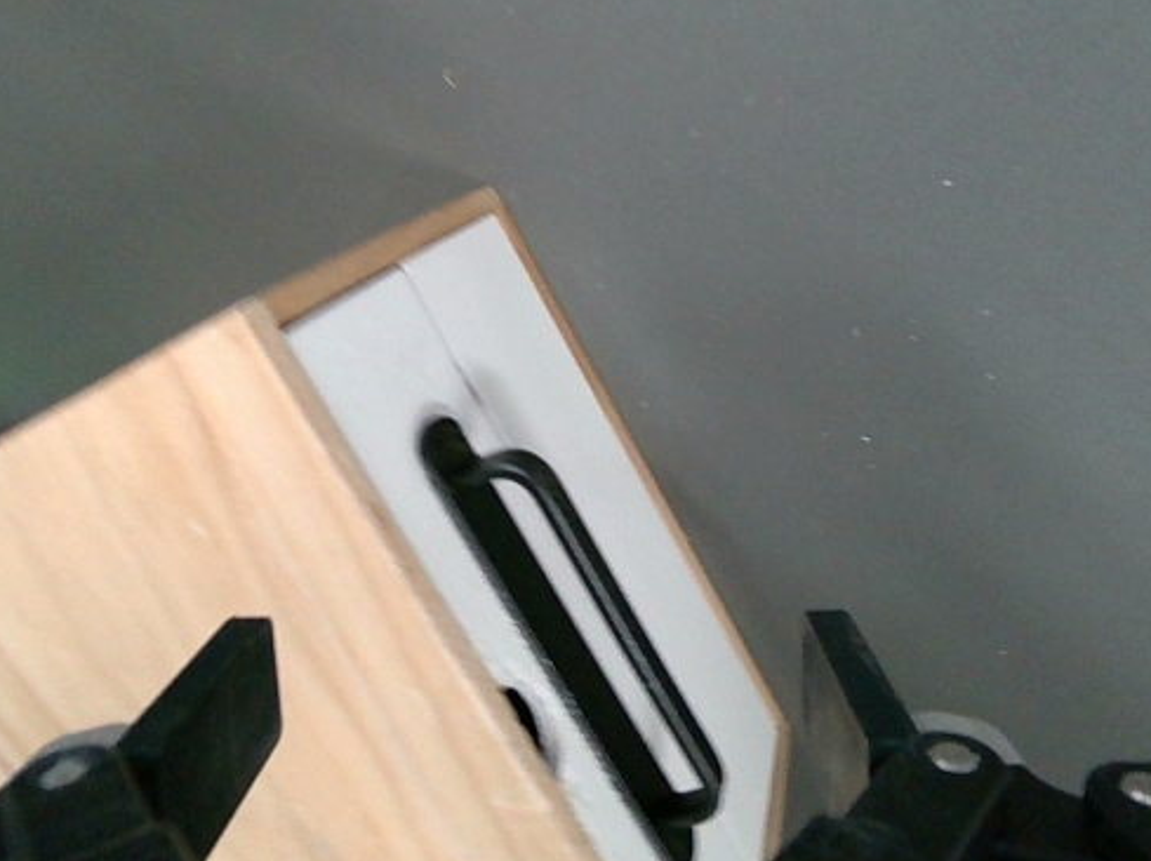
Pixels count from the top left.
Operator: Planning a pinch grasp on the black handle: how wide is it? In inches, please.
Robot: 1.4
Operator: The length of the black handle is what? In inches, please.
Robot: 6.5
